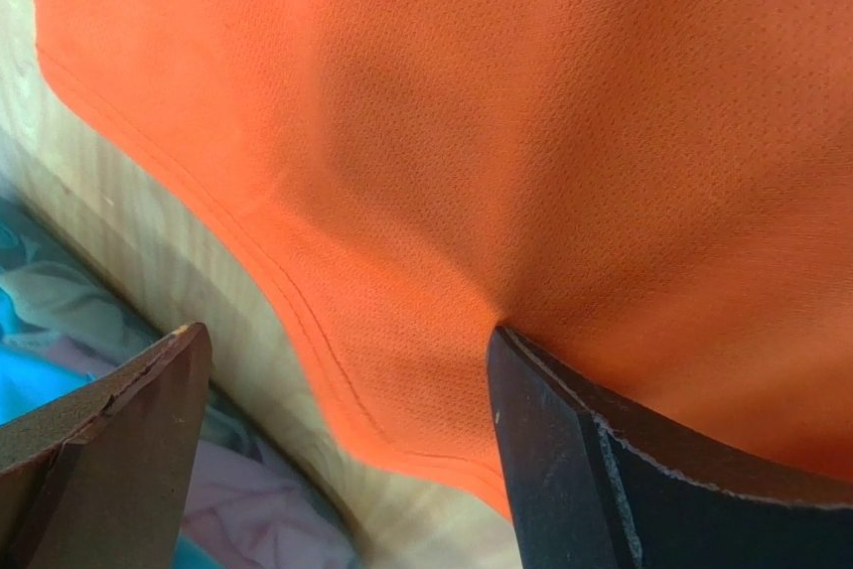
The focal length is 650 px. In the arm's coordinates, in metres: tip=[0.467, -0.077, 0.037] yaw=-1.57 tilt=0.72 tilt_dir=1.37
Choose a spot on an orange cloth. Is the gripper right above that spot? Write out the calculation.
Orange cloth: pixel (585, 118)
Going straight down, the gripper lands at: (408, 291)
Offset right in the image ≈ 0.032 m
Offset up in the image ≈ 0.061 m
Image right, in the arm's axes = (cos(yaw), sin(yaw)) = (cos(-1.57), sin(-1.57)) = (0.001, -1.000)
Image up, in the arm's axes = (-sin(yaw), cos(yaw)) = (1.000, 0.001)
Move = offset right × image right + offset up × image up = 0.032 × (0.001, -1.000) + 0.061 × (1.000, 0.001) = (0.061, -0.032) m
Goal = tip + move = (0.467, -0.077) + (0.061, -0.032) = (0.528, -0.109) m
Distance to move = √(0.061² + (-0.032)²) = 0.069 m
Lined up (within 0.02 m)? 0.069 ≥ 0.02, so no
